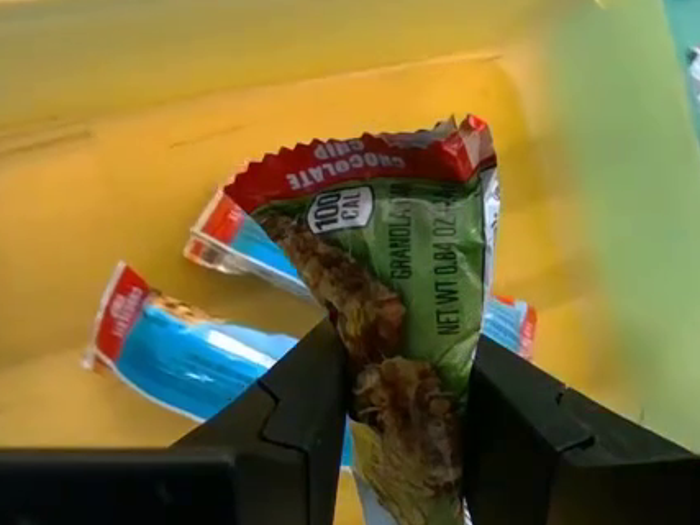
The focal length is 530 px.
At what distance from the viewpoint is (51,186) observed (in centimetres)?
17.7

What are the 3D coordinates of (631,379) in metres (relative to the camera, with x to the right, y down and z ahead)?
(0.117, 0.049, 0.219)

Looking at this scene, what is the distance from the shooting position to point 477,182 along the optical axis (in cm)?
7.5

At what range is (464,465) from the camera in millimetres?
87

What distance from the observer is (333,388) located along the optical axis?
75 mm

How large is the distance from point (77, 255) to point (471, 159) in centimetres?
15.1

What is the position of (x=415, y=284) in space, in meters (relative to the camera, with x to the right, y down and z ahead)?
(0.009, 0.003, 0.076)

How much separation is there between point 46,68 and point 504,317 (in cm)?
17.4

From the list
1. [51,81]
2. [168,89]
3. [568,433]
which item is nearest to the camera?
[568,433]

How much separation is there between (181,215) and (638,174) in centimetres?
16.6

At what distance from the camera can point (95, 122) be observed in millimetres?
179

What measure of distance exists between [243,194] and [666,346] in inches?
7.17

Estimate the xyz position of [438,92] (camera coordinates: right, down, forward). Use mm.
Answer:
(37, -71, 220)

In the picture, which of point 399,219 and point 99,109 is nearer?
point 399,219

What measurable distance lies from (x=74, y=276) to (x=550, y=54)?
19.8 centimetres

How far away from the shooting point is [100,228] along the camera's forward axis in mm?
181

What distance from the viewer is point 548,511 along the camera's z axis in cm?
6.2

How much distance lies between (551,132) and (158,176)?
159mm

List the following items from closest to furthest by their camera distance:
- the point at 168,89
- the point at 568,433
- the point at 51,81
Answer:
the point at 568,433, the point at 51,81, the point at 168,89

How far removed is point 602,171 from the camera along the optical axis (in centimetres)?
20.6

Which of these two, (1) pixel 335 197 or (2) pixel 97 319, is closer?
(1) pixel 335 197

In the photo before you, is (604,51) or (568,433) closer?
(568,433)

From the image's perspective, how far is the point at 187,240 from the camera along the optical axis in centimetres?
18.9
